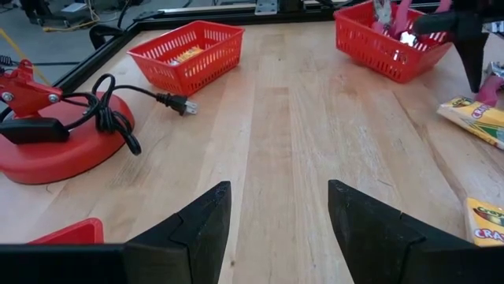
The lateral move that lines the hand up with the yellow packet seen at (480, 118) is 226 mm right.
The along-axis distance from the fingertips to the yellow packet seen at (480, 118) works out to 161 mm.
